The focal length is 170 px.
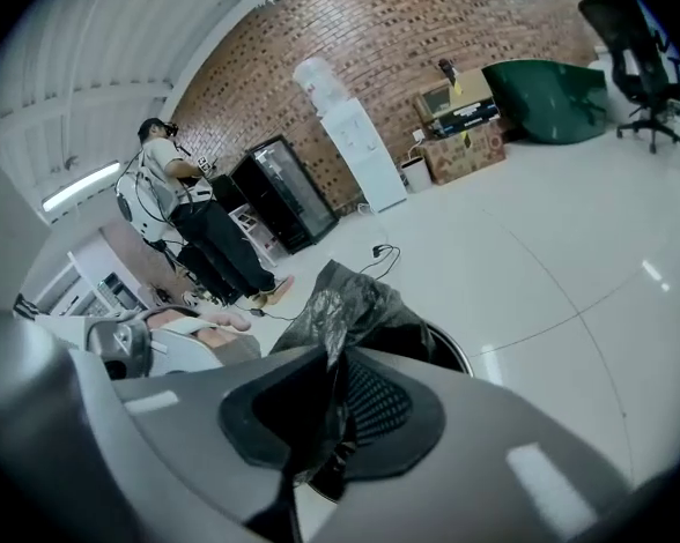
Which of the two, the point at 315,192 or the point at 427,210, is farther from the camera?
the point at 315,192

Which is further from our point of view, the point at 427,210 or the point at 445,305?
the point at 427,210

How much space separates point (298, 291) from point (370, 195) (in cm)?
90.4

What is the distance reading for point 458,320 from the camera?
0.46 m

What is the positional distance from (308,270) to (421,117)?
160.2cm

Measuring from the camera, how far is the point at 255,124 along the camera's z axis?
4.254 ft

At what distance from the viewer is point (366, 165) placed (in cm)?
114.4

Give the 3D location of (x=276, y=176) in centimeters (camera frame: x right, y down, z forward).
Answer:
(-56.1, -84.5, 137.0)

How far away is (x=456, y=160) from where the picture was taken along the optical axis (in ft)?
3.21

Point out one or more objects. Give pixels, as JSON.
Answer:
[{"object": "person", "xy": [179, 215]}]

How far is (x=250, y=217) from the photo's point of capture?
1.78m

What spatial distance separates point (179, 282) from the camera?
317.1cm

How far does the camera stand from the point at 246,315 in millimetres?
1295

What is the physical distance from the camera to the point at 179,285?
3250mm

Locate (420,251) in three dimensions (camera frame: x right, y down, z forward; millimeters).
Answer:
(376, -92, 769)

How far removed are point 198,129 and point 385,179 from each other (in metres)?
2.23

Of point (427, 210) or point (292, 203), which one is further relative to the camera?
point (292, 203)

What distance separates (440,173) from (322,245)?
112.6 centimetres
